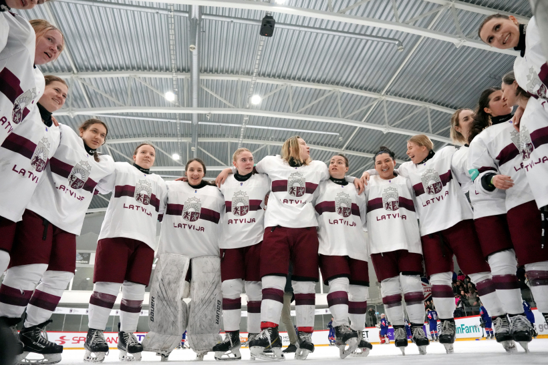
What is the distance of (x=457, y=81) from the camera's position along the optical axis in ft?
31.8

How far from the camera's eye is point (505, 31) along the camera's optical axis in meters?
2.15

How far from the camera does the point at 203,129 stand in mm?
12469

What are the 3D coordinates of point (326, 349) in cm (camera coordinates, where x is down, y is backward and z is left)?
(289, -642, -91)

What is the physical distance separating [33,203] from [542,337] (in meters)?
7.23

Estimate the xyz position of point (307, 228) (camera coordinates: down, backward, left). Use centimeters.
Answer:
(37, -299, -27)

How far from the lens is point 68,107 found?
9.70 m

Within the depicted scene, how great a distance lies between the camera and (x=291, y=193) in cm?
312

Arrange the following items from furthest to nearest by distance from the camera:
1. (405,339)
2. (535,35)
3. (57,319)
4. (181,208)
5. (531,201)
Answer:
(57,319) → (181,208) → (405,339) → (531,201) → (535,35)

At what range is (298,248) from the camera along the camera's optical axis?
9.55 ft

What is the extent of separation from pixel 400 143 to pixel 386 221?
34.8ft

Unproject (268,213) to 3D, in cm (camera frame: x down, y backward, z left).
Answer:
(26, -308, 4)

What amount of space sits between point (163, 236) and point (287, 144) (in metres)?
1.44

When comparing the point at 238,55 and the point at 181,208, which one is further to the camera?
the point at 238,55

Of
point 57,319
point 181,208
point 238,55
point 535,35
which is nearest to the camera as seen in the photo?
point 535,35

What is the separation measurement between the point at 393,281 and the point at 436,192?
32.5 inches

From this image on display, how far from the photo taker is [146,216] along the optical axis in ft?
10.6

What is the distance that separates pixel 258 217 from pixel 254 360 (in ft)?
3.93

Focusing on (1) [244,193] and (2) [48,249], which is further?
(1) [244,193]

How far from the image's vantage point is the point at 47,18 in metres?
7.51

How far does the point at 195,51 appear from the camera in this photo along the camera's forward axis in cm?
816

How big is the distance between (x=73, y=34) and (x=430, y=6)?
7.61 metres

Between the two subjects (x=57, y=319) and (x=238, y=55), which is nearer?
(x=238, y=55)
